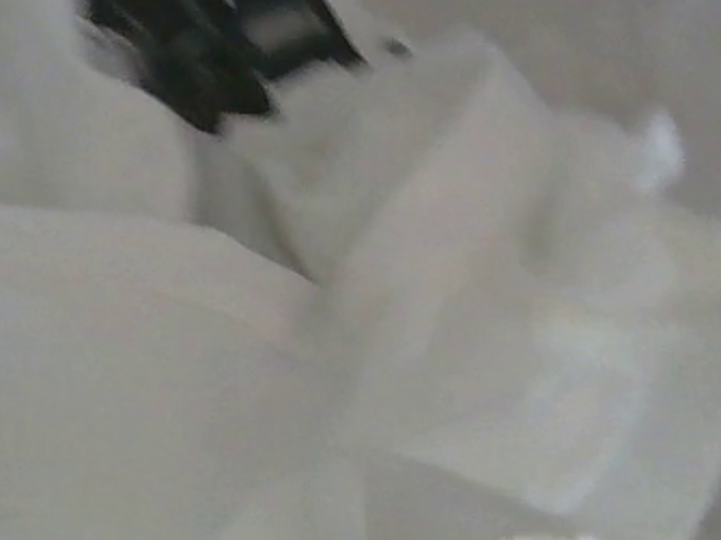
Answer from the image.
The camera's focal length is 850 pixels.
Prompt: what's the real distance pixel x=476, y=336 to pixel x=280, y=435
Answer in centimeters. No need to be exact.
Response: 5 centimeters.

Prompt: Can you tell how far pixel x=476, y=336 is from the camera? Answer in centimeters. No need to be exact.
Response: 18 centimeters.

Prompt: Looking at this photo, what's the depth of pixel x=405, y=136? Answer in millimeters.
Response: 209 millimeters.

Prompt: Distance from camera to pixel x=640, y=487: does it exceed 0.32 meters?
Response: No.

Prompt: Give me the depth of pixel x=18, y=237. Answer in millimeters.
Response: 176 millimeters.

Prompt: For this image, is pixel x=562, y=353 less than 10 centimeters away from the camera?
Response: No.

